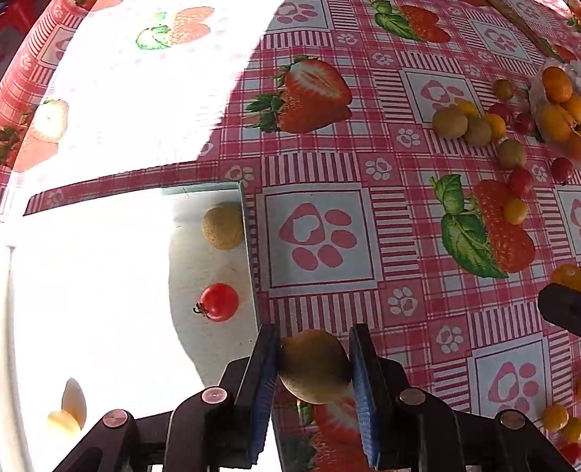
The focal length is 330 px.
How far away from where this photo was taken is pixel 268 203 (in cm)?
21.8

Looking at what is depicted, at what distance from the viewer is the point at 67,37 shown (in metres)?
0.274

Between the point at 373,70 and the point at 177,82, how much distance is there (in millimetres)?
172

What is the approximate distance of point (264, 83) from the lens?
10.01 inches

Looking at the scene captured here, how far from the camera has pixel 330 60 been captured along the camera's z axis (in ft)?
0.865

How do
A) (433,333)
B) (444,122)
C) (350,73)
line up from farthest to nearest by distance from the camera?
(350,73) → (444,122) → (433,333)

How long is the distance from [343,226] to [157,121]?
169mm

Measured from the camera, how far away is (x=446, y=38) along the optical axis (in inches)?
11.27

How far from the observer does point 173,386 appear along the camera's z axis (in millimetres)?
174

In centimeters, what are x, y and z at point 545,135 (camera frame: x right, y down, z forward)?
(23.2, -9.6, 22.9)

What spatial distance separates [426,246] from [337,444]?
140 mm

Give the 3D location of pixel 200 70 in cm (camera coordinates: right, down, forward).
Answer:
(-8.2, -14.6, 26.0)

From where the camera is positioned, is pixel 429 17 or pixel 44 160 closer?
pixel 44 160

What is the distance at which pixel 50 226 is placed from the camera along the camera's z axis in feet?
0.618

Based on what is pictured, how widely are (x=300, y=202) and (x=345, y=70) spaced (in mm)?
136

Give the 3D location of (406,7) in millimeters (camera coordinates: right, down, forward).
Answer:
(130, -272, 305)

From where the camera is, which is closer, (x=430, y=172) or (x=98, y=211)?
(x=98, y=211)

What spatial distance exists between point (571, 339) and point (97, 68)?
19.73 inches

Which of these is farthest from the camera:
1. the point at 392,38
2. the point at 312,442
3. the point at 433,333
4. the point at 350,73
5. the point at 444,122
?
the point at 392,38

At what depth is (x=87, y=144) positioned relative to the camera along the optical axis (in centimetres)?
23.6

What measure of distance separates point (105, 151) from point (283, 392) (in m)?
0.224

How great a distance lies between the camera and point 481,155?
23.4cm

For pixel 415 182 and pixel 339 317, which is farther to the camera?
pixel 415 182
